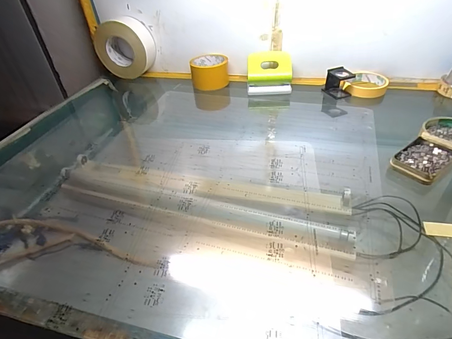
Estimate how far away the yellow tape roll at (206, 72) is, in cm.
70.9
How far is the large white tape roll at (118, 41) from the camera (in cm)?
74.7
